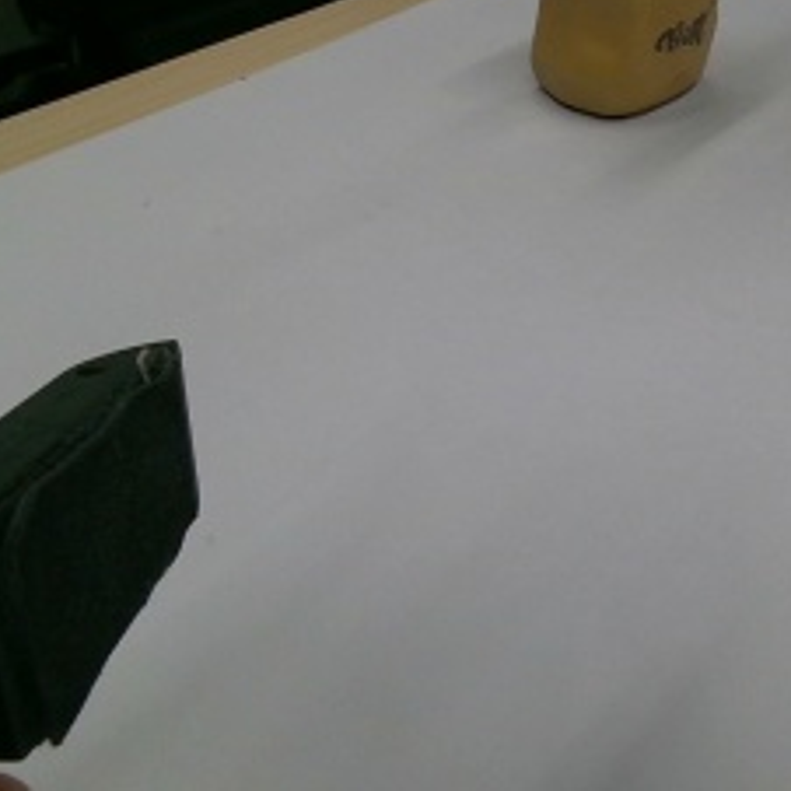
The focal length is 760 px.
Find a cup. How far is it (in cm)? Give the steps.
Pixel: (628, 33)
Edge pixels: (533, 35), (712, 35)
Size in the image = 712 − 533 = 179 px
True size ≈ 7.8 cm
Distance = focal length × true size / size in the image = 760 × 7.8 / 179 = 33.1 cm
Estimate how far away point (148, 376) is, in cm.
8.6
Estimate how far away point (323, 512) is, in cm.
19.7
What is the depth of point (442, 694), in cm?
16.4
